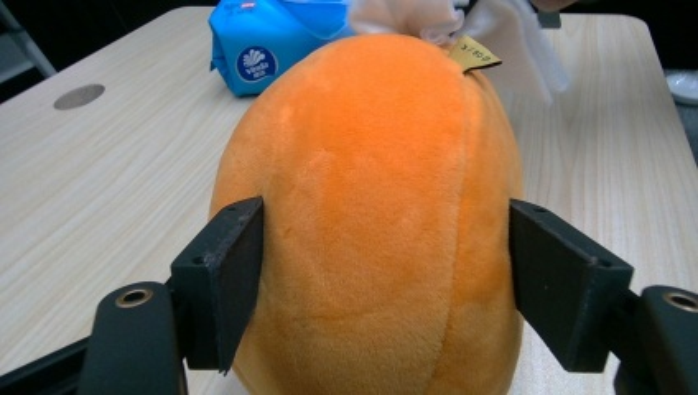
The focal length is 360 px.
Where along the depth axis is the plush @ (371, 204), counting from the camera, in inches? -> 3.0 in.
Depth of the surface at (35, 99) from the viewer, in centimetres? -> 37.6 cm.
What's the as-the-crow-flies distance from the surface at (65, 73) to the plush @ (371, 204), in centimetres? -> 50.0 cm.
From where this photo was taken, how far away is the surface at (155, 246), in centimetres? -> 21.5 cm.
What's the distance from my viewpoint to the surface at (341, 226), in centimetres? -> 7.7 cm.
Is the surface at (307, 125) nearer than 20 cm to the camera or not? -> Yes.
